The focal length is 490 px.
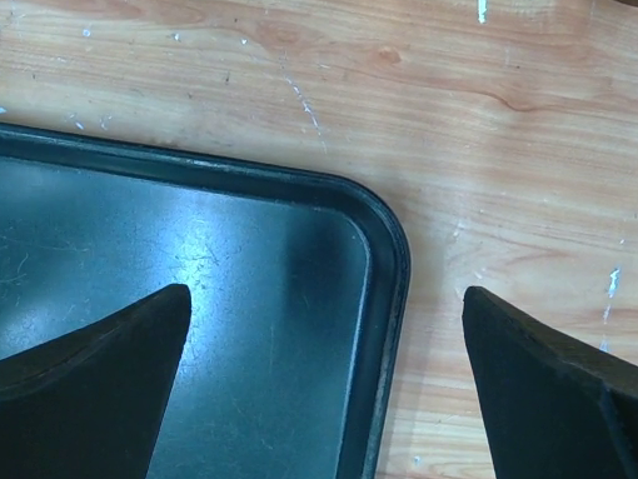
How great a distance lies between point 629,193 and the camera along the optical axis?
210mm

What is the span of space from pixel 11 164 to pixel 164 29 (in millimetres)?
92

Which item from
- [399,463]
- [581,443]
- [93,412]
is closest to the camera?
[581,443]

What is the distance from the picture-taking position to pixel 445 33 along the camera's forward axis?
206 millimetres

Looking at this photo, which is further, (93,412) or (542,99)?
(542,99)

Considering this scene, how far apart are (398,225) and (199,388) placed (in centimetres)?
12.2

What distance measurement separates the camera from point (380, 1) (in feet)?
0.677

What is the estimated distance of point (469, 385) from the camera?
22.5 centimetres

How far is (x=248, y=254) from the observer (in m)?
0.223

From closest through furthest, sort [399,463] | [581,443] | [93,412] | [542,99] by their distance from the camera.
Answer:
[581,443], [93,412], [542,99], [399,463]

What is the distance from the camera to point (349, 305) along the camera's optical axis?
0.223 m

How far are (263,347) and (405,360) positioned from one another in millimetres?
67

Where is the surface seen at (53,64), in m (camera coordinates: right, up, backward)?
(-0.117, 0.077, -0.219)

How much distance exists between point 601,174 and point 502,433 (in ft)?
0.486

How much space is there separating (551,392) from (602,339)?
0.530 feet

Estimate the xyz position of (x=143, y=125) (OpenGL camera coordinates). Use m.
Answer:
(-0.078, 0.051, -0.220)

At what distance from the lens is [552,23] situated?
203 millimetres

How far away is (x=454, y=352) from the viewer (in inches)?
8.82

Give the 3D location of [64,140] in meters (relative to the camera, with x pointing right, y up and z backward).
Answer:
(-0.101, 0.039, -0.197)

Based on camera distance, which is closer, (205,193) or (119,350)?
(119,350)

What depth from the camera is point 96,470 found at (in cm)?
9.8

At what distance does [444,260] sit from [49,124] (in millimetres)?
188
